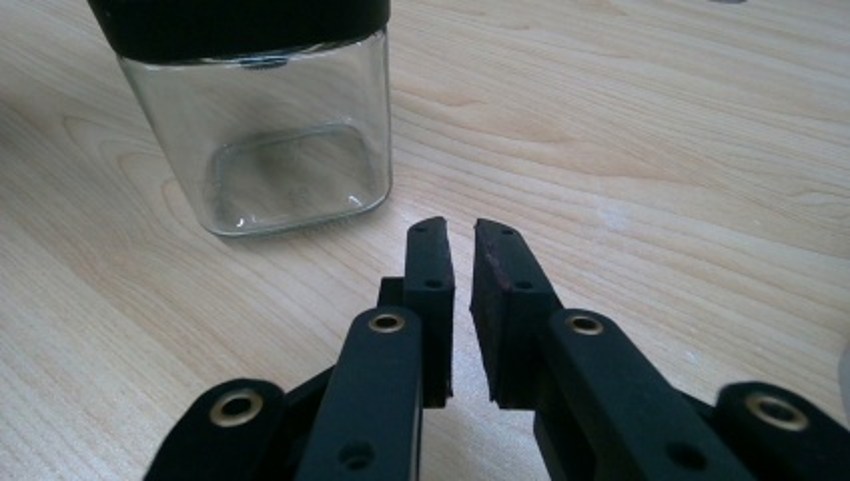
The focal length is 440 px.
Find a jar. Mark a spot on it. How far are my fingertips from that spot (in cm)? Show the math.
Where the fingertips would meet: at (458, 265), depth ≈ 11.2 cm
Jar: at (255, 75), depth ≈ 11.0 cm
Ahead = object depth - fingertip depth = 11.0 - 11.2 = -0.2 cm
Right of the fingertips ≈ -5.2 cm
Down from the fingertips ≈ -4.8 cm
Distance = √(ahead² + right² + down²) = √((-0.2)² + (-5.2)² + (-4.8)²) = 7.1 cm
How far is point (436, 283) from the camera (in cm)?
7.9
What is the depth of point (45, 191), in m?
0.172
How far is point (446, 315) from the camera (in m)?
0.076
